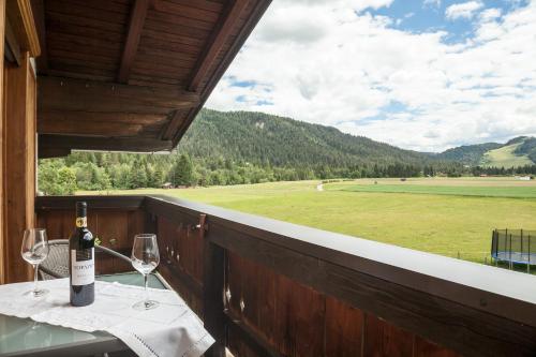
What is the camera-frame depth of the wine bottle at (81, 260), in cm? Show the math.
Edges: (81, 201), (81, 306)
Actual size across the view ≈ 36.2 cm
Apparent size = 306 − 201 = 105 px
Focal length ≈ 380 px
Depth = focal length × actual size ÷ apparent size = 380 × 36.2 ÷ 105 = 131.0 cm
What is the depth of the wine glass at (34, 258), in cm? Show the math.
Edges: (35, 228), (32, 296)
Actual size across the view ≈ 26.8 cm
Apparent size = √((35 − 32)² + (296 − 228)²) = 68 px
Depth = focal length × actual size ÷ apparent size = 380 × 26.8 ÷ 68 = 149.8 cm
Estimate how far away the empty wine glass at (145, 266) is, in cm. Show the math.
Edges: (145, 233), (145, 309)
Actual size across the view ≈ 28.1 cm
Apparent size = 309 − 233 = 76 px
Depth = focal length × actual size ÷ apparent size = 380 × 28.1 ÷ 76 = 140.5 cm
